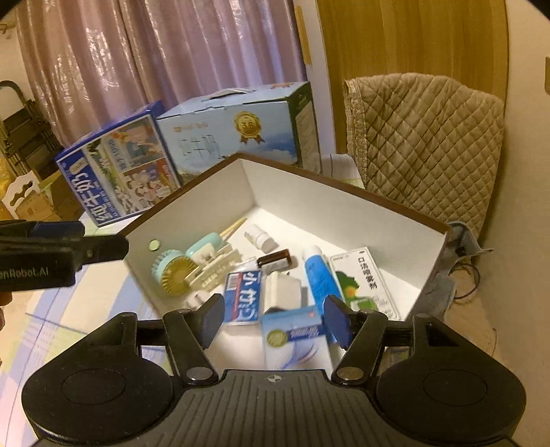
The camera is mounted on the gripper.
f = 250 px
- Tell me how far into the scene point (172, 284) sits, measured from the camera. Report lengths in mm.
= 339
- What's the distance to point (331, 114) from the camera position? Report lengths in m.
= 0.508
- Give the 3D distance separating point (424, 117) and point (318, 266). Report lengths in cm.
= 39.8
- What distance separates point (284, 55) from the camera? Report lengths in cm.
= 106.3
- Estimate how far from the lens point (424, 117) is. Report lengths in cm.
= 42.6
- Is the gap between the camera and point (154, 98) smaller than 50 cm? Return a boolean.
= false
